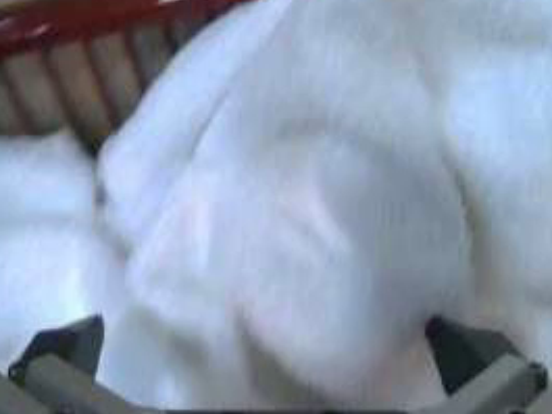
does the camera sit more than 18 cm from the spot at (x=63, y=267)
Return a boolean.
true
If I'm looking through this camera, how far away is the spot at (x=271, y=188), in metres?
It's about 0.219 m away.
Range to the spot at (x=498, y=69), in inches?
Around 9.5 in.
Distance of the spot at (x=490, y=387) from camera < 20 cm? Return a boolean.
true
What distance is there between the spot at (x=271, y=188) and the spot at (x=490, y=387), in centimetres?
approx 8.9 cm
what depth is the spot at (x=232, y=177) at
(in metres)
The camera is 0.226 m from the spot at (x=232, y=177).
